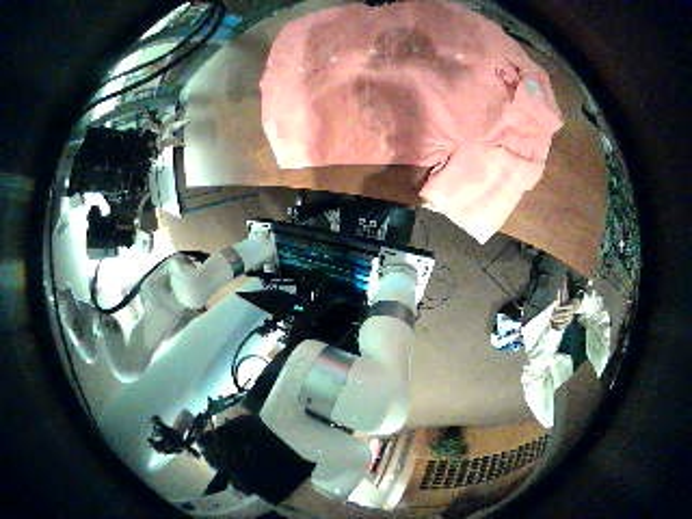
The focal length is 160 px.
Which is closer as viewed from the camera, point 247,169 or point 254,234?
point 247,169

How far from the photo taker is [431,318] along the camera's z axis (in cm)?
117.8

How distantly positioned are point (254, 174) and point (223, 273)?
0.280 m

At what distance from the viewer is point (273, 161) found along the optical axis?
13.42 inches

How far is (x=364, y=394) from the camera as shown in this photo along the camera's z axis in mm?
136

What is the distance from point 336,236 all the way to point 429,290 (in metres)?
0.998

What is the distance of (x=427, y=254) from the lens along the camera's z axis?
35.4 centimetres

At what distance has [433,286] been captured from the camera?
1068 mm

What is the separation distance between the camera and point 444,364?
1.311 metres

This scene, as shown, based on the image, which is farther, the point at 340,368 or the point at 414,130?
the point at 414,130

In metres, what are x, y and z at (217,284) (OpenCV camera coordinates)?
(-0.324, 0.077, 0.363)

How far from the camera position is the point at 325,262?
1.543ft

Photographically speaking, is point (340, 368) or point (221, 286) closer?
point (340, 368)

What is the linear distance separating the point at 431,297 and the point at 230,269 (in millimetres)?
1251

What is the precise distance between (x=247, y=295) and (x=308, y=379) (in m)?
0.414

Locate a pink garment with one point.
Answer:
(401, 109)

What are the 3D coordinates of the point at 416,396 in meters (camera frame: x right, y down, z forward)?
(1.121, 2.089, 1.761)

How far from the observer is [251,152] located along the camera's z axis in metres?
0.354
